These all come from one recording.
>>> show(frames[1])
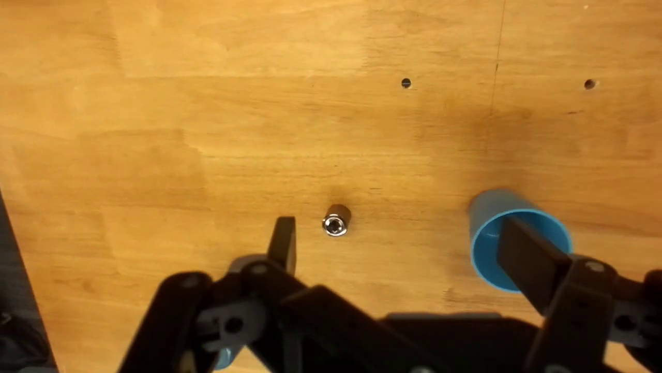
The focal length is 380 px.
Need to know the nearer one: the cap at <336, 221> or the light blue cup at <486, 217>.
The light blue cup.
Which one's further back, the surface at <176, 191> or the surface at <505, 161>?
The surface at <176, 191>.
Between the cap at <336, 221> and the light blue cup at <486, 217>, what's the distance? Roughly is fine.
15 cm.
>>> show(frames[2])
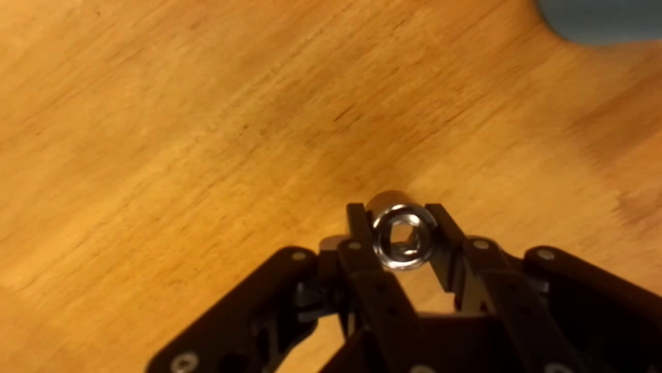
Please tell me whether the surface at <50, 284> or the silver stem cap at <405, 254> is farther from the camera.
The surface at <50, 284>.
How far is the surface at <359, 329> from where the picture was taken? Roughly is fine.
9 cm.
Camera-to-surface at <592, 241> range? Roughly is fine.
19 cm.
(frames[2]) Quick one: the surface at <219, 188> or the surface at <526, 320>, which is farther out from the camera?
The surface at <219, 188>.
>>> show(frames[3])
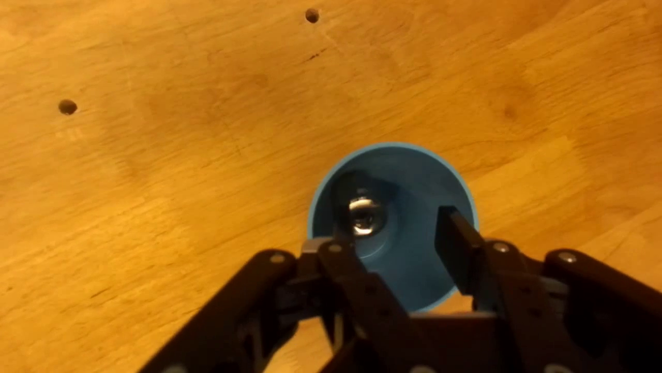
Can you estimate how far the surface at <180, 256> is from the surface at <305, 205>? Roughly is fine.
8 cm.
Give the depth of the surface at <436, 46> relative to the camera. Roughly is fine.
26 cm.
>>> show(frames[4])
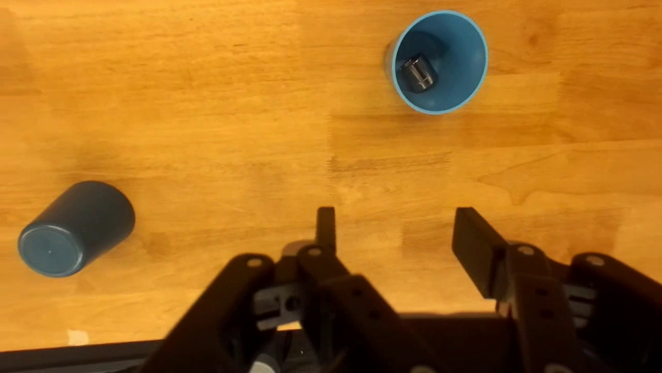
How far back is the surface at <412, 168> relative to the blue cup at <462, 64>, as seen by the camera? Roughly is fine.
9 cm.
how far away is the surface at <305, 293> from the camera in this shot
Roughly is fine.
11 cm.
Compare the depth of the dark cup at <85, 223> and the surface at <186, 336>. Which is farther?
The dark cup at <85, 223>.
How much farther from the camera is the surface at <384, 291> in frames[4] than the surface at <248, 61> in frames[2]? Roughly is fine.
29 cm.
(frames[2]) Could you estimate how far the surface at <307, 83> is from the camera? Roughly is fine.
18 cm.
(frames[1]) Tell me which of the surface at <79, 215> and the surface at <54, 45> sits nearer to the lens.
The surface at <54, 45>.
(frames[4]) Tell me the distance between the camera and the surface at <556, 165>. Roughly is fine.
43 cm.
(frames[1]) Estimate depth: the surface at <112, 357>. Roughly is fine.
57 cm.
